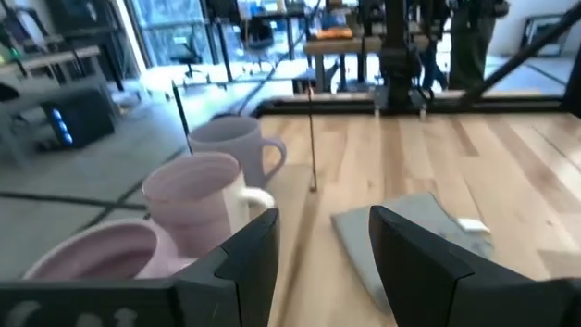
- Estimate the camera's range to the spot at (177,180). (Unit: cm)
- Measured from the camera, the spot at (177,180) is 28.6 cm away.
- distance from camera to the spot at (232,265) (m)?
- The spot at (232,265) has a depth from the camera of 0.064 m.
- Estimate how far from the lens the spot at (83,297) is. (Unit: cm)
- The spot at (83,297) appears at a camera distance of 3.5 cm.
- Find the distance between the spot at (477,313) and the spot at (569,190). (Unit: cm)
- The distance separating the spot at (477,313) and the spot at (569,190) is roughly 50.3 cm.
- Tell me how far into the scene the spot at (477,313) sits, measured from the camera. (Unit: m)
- The spot at (477,313) is at a depth of 0.051 m.
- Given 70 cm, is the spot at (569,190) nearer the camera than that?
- Yes
